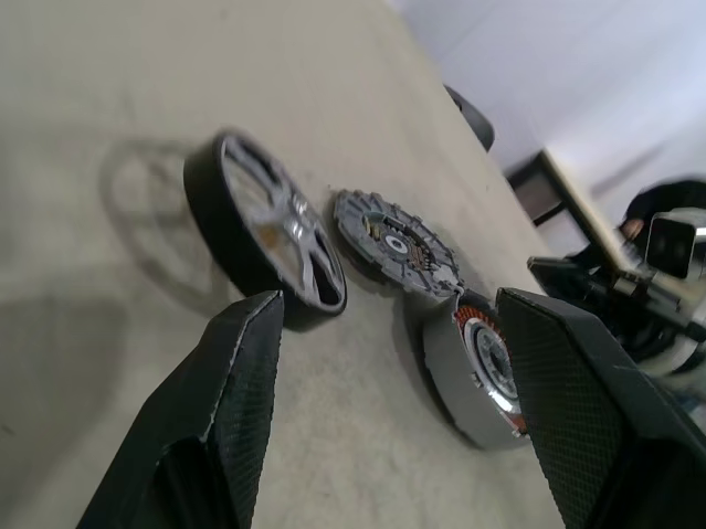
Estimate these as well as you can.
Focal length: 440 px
### Is the spot at 387,346 more remote from the camera than the spot at 488,263? Answer yes or no.
no

### Is the spot at 422,276 more remote from the camera than the spot at 345,426? Answer yes or no.
yes

### Is the spot at 529,415 more remote from the camera than the spot at 40,249? Answer yes or no.
no

### What's the z-distance of the spot at 92,236 from the camera? [centimeters] No need to be exact. Digits only.
13

### The spot at 92,236 to the spot at 422,276, how far? [centimeters] No need to be exact. Digits only.
17

### For the log: distance between the spot at 40,249 and the spot at 529,415? [centimeters] No need to be exact. Digits only.
13

